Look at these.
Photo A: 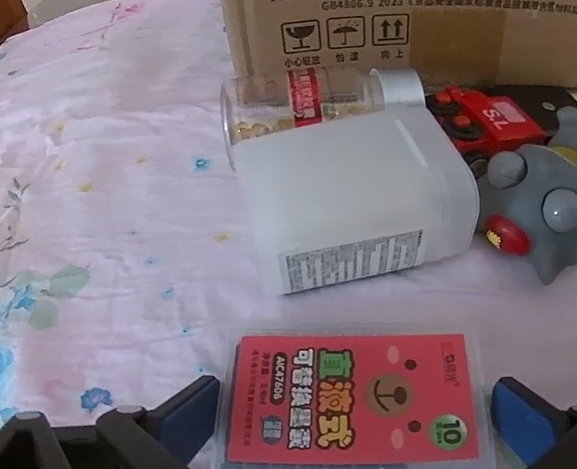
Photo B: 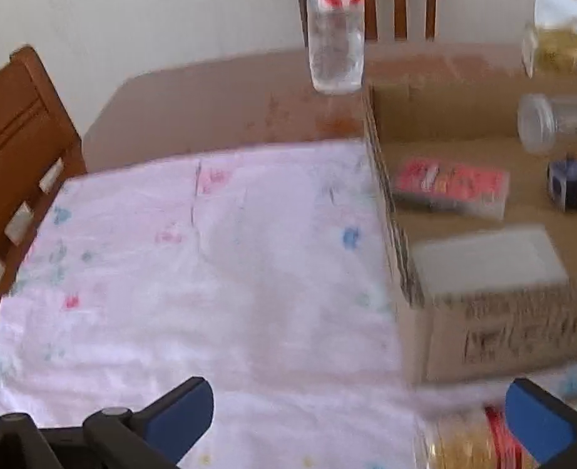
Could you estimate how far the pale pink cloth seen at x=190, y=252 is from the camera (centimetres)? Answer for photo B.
About 35.0 centimeters from the camera.

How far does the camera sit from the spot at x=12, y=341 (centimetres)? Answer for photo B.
Around 30.9 centimeters.

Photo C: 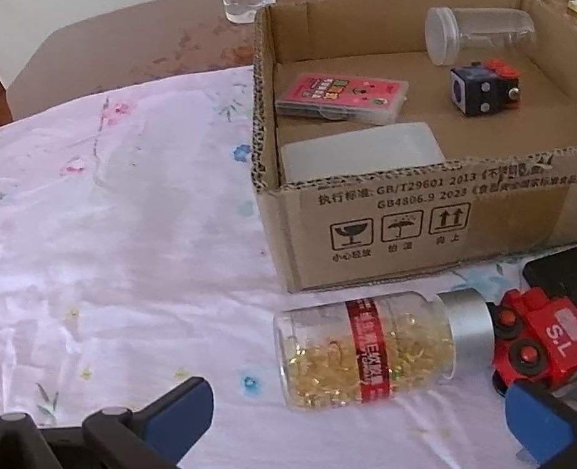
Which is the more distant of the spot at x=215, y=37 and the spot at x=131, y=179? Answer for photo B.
I think the spot at x=215, y=37.

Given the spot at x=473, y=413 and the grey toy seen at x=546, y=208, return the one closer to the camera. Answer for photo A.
Looks like the spot at x=473, y=413.

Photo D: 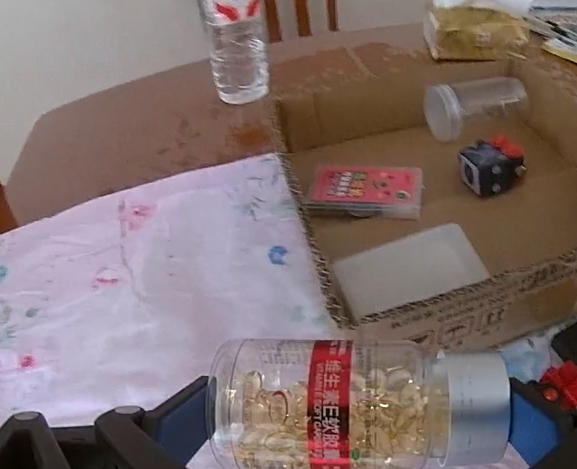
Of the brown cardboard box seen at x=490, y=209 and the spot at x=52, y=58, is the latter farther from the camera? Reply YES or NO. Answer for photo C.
YES

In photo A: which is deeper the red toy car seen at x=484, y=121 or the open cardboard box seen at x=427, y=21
The open cardboard box.

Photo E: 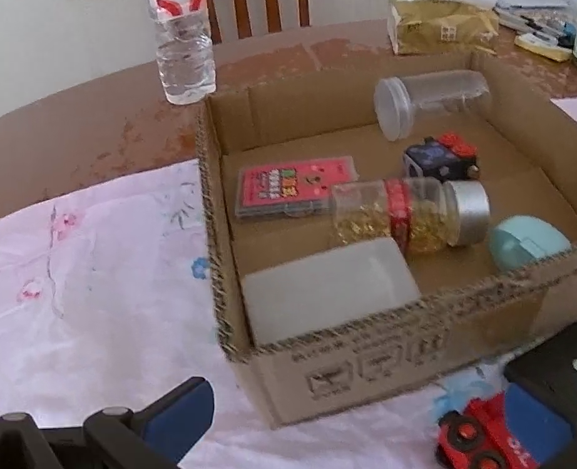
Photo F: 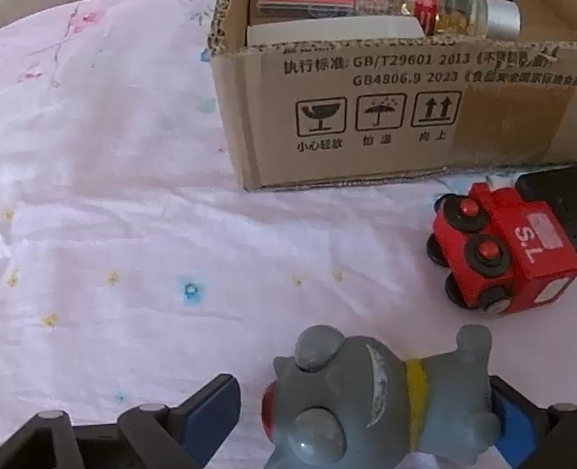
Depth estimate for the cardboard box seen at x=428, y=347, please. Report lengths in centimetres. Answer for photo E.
Its depth is about 20.6 centimeters.

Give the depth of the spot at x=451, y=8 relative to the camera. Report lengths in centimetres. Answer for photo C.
It's about 36.5 centimeters away.

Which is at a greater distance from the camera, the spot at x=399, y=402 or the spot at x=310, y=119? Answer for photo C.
It's the spot at x=310, y=119.

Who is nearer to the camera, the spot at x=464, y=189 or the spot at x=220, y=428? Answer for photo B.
Going with the spot at x=220, y=428.

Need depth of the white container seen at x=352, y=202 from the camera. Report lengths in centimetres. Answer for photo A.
It's 15.6 centimeters away.

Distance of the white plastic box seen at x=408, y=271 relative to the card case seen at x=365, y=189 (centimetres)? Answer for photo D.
Straight line: 10.9 centimeters.

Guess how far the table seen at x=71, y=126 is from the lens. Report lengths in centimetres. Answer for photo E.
51.8 centimeters.

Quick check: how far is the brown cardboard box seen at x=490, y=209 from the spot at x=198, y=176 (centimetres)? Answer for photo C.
I get 19.7 centimeters.

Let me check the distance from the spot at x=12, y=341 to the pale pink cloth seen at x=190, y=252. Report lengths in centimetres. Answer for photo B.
Roughly 16.1 centimeters.

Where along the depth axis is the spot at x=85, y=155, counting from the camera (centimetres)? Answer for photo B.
That's 51.5 centimeters.

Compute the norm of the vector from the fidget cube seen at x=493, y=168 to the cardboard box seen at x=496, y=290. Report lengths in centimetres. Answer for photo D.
Best guess: 14.2 centimeters.

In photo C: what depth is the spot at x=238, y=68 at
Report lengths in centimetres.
The spot at x=238, y=68 sits about 41.9 centimeters away.

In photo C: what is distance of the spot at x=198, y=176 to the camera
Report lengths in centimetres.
That's 32.2 centimeters.

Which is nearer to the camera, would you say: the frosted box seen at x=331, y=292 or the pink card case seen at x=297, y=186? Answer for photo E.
The frosted box is closest.

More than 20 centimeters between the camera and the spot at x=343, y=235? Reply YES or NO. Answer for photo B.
YES

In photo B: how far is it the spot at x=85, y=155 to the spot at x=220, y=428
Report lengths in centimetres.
About 39.7 centimeters.

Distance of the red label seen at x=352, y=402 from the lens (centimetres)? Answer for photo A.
Its depth is about 13.3 centimeters.

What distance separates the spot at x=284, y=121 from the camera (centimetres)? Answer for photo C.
That's 32.8 centimeters.

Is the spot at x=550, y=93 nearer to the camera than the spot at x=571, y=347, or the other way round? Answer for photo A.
The spot at x=571, y=347, I think.

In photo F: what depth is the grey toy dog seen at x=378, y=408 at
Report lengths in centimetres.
11.4 centimeters.

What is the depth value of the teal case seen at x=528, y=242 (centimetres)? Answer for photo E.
About 25.0 centimeters from the camera.

